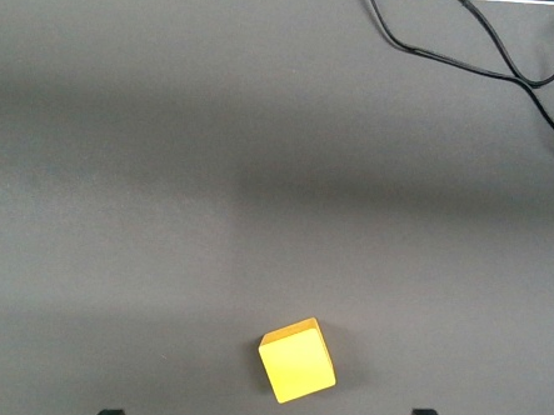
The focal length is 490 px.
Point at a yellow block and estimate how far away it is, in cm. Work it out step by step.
Position in the image: (294, 354)
Edge pixels: (267, 371), (327, 350)
Apparent size = sqrt((327 - 267)^2 + (371 - 350)^2) = 64 px
True size: about 5.1 cm
Distance = focal length * true size / apparent size = 490 * 5.1 / 64 = 39.0 cm
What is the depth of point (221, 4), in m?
0.430
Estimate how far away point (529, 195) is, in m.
0.430
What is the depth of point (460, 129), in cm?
42.9
